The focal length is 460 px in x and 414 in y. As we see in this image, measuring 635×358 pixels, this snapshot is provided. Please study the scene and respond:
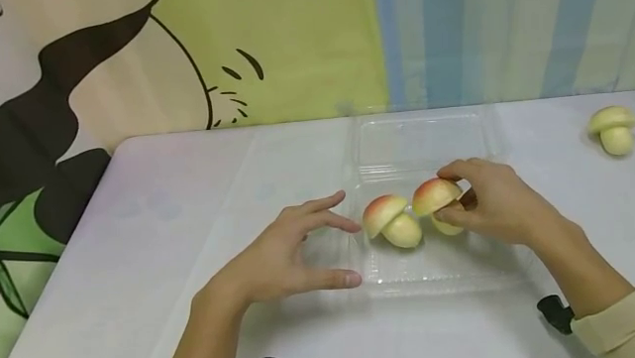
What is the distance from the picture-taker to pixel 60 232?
68.9 cm

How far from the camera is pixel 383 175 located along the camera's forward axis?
653 millimetres

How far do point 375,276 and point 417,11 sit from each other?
377 mm

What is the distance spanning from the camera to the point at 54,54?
0.642 meters

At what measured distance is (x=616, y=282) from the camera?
38.4 cm

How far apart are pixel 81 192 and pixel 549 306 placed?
62.9cm

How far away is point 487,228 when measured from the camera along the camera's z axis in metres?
0.467

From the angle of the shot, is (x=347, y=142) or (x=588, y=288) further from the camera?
(x=347, y=142)

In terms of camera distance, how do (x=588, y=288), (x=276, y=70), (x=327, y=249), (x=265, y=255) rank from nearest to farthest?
(x=588, y=288) < (x=265, y=255) < (x=327, y=249) < (x=276, y=70)

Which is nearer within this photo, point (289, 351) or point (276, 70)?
point (289, 351)

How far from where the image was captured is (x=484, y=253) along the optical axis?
55.6 cm

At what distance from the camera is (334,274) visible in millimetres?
491

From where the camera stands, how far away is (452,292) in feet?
1.757

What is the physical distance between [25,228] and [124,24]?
304 millimetres

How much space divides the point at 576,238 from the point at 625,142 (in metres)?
0.286

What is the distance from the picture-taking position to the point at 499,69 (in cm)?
65.6

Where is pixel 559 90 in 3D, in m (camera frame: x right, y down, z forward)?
(0.389, -0.156, 0.687)

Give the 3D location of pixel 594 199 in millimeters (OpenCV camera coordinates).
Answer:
(355, 33, 560)

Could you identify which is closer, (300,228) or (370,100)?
(300,228)

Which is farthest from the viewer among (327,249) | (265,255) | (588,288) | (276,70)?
(276,70)

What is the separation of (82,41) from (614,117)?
735mm

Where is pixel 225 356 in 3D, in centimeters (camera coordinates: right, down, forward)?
(-7.7, 17.1, 46.1)

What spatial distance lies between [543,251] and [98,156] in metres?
0.652
